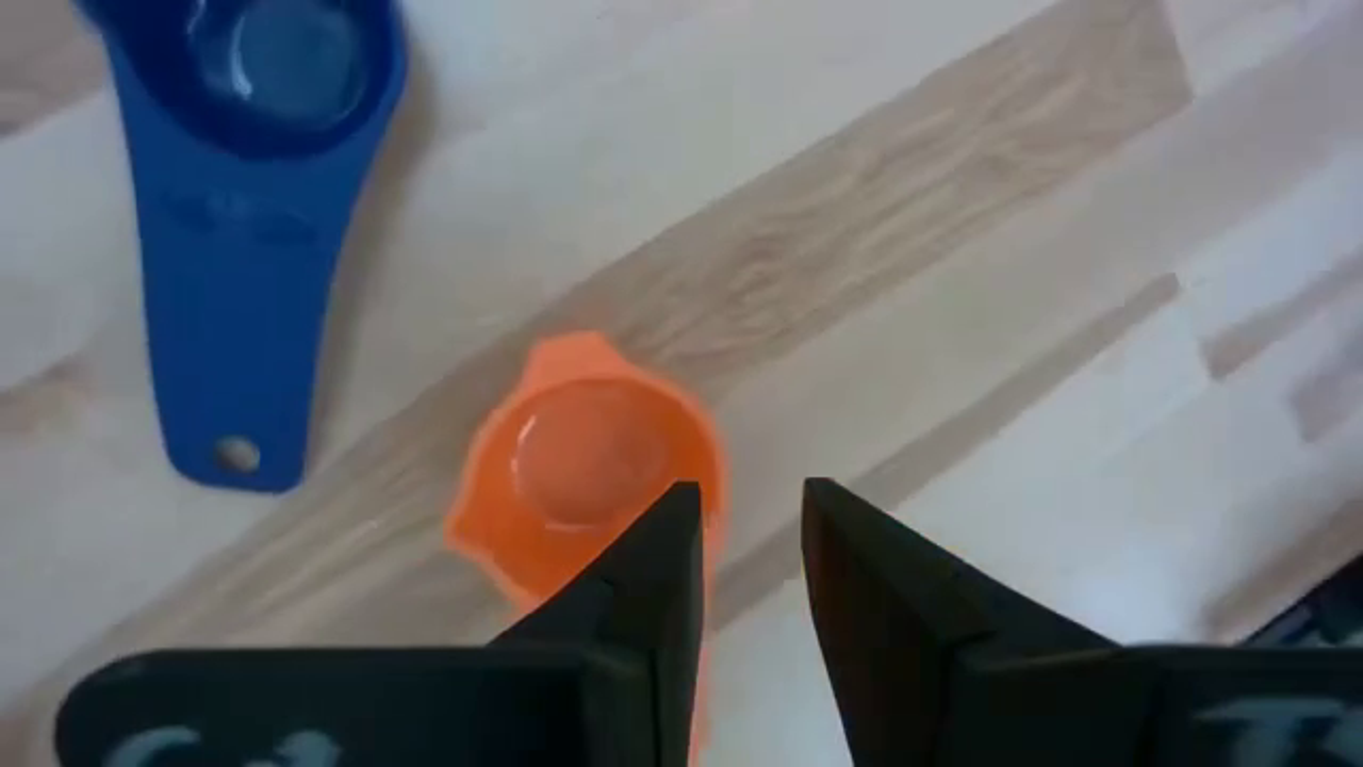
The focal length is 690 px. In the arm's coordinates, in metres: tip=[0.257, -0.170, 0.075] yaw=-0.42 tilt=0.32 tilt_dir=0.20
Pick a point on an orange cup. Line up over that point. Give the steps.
Orange cup: pixel (580, 474)
Going straight down, the gripper lands at: (666, 430)
Error right in the picture ≈ -0.019 m
Error up in the picture ≈ -0.014 m
Picture right, in the arm's axes = (cos(yaw), sin(yaw)) = (cos(-0.42), sin(-0.42)) = (0.913, -0.408)
Picture up, in the arm's axes = (-sin(yaw), cos(yaw)) = (0.408, 0.913)
Move = error right * picture right + error up * picture up = -0.019 * (0.913, -0.408) + (-0.014) * (0.408, 0.913) = (-0.023, -0.005) m
Target = tip + move = (0.257, -0.170) + (-0.023, -0.005) = (0.234, -0.175) m
Distance to move = sqrt((-0.023)^2 + (-0.005)^2) = 0.024 m
Lined up already (within 0.02 m)? 0.024 >= 0.02, so no
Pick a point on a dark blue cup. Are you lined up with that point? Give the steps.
Dark blue cup: pixel (252, 192)
Going straight down, the gripper lands at: (666, 430)
Error right in the picture ≈ -0.087 m
Error up in the picture ≈ 0.054 m
Picture right, in the arm's axes = (cos(yaw), sin(yaw)) = (cos(-0.42), sin(-0.42)) = (0.913, -0.408)
Picture up, in the arm's axes = (-sin(yaw), cos(yaw)) = (0.408, 0.913)
Move = error right * picture right + error up * picture up = -0.087 * (0.913, -0.408) + 0.054 * (0.408, 0.913) = (-0.057, 0.085) m
Target = tip + move = (0.257, -0.170) + (-0.057, 0.085) = (0.200, -0.085) m
Distance to move = sqrt((-0.057)^2 + 0.085^2) = 0.102 m
Lined up (within 0.02 m)? 0.102 >= 0.02, so no
